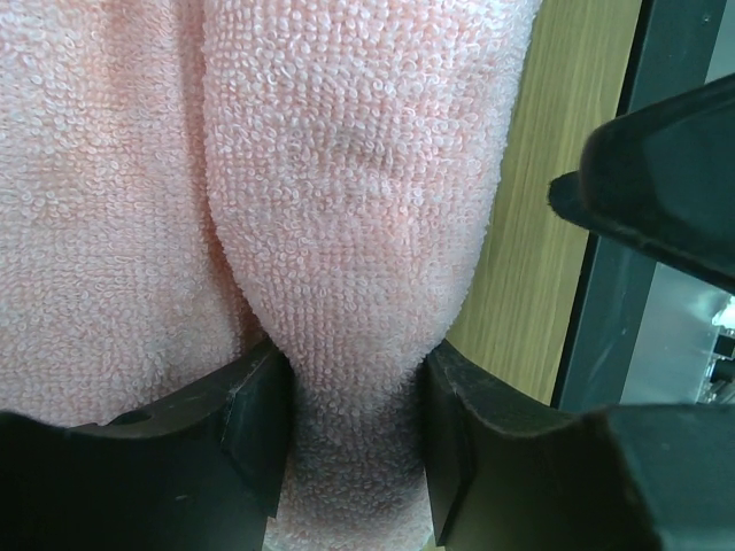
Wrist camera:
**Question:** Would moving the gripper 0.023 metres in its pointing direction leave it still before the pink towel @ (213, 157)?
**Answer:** nope

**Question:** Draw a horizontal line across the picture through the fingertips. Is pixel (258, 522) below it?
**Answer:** yep

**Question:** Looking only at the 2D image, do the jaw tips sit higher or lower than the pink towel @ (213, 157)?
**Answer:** lower

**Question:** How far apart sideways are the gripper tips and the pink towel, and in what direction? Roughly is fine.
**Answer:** left: 0.03 metres

